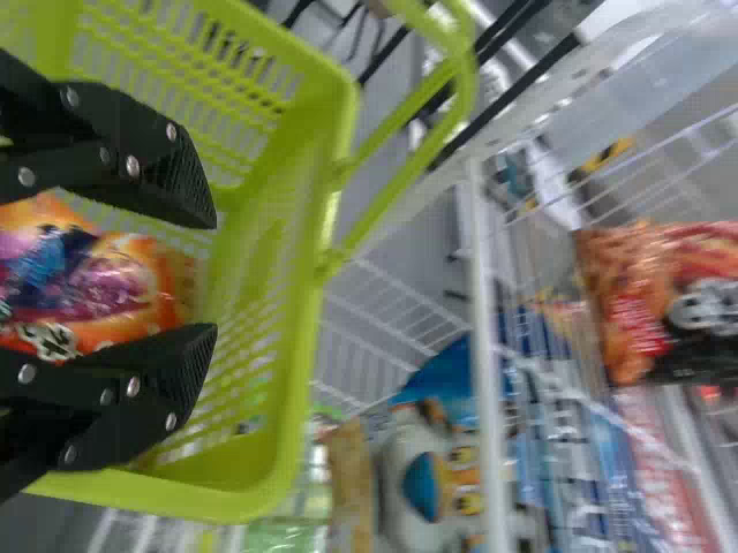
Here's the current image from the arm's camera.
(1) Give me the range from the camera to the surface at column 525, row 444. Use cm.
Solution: Around 36 centimeters
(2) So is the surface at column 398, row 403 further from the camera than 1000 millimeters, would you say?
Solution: No
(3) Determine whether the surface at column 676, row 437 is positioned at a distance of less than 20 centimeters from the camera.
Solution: No
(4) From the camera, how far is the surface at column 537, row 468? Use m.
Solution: Around 0.34 meters
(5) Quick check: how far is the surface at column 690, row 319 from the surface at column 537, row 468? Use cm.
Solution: Around 15 centimeters
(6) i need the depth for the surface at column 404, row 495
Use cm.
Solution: Around 38 centimeters
